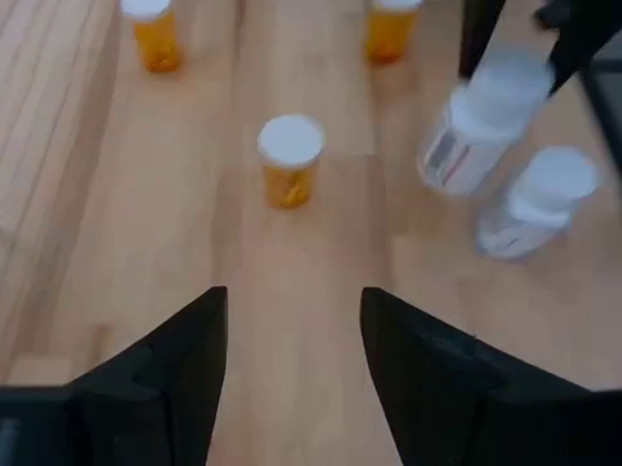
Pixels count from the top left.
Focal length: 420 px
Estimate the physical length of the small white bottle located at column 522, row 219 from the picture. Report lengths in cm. That's around 9.1 centimetres.
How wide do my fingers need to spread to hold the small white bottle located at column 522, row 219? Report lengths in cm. About 4.4 centimetres, judging by the image.
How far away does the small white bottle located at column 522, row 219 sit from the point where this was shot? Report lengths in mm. About 274 millimetres.
